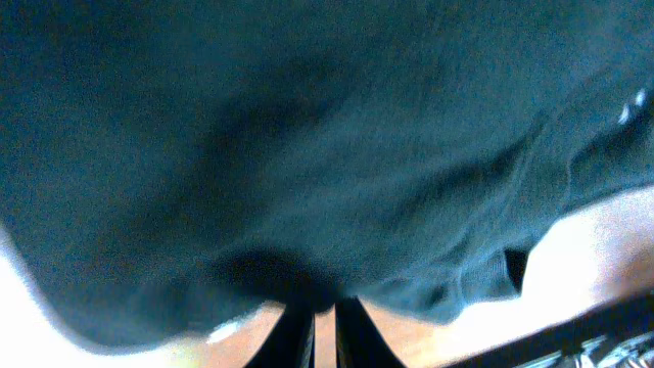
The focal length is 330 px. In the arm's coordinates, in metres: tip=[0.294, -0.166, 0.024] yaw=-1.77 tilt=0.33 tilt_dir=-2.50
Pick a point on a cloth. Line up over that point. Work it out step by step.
Cloth: pixel (312, 152)
Where the gripper would land: (306, 233)
Gap right in the picture ≈ 0.004 m
Gap up in the picture ≈ 0.027 m
Picture right, in the arm's axes = (cos(yaw), sin(yaw)) = (cos(-1.77), sin(-1.77)) = (-0.198, -0.980)
Picture up, in the arm's axes = (-sin(yaw), cos(yaw)) = (0.980, -0.198)
Move = gap right × picture right + gap up × picture up = 0.004 × (-0.198, -0.980) + 0.027 × (0.980, -0.198) = (0.026, -0.009) m
Goal = tip + move = (0.294, -0.166) + (0.026, -0.009) = (0.320, -0.175) m
Length of the move = √(0.026² + (-0.009)²) = 0.028 m
Lined up before moving (within 0.02 m)? 0.028 ≥ 0.02, so no
